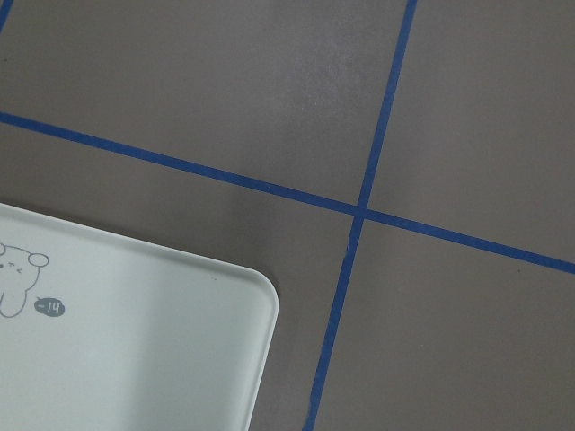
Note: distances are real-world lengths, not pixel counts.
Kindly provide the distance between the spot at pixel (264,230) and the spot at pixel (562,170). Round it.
31 centimetres

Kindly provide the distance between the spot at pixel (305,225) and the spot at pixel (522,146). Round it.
24 centimetres

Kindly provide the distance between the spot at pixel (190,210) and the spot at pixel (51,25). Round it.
24 centimetres

